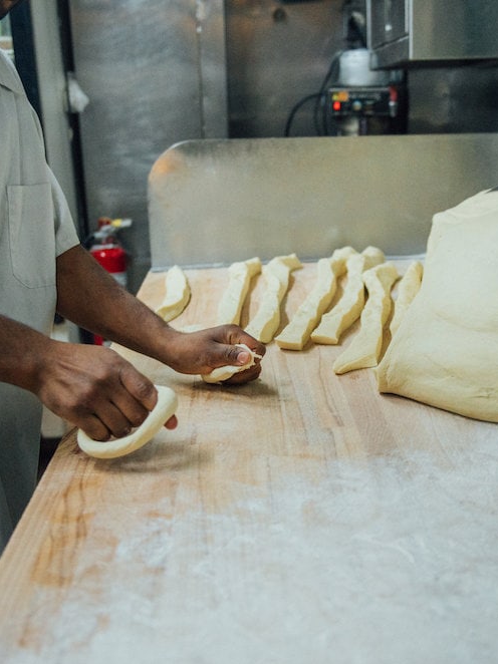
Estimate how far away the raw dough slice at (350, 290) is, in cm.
183.3
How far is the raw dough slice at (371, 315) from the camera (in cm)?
167.2
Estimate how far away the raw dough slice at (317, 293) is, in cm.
183.9
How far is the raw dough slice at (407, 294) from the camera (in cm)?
191.2
